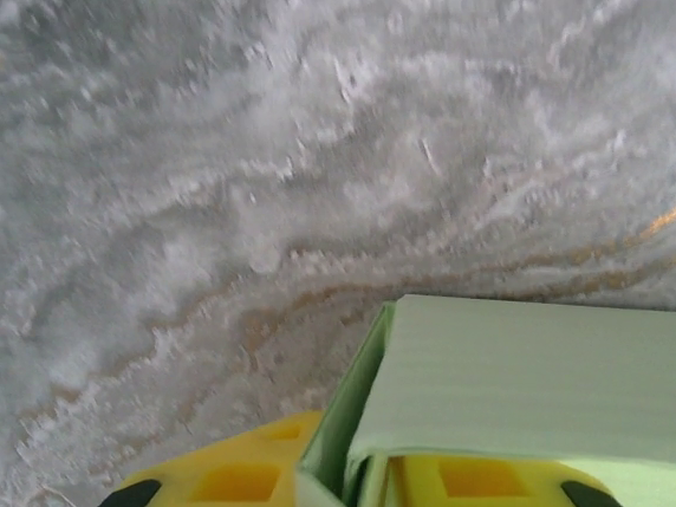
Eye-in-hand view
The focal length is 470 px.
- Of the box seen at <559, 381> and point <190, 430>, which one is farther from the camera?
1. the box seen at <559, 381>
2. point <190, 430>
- 2
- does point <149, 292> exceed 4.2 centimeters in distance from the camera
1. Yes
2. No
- 1
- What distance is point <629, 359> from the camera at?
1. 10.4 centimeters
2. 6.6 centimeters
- 2
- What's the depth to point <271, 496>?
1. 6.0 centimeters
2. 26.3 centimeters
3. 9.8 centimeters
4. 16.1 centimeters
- 1
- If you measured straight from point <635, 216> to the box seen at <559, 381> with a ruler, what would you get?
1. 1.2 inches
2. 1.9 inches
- 1
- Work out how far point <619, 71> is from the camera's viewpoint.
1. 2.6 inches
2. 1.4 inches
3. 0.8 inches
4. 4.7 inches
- 1
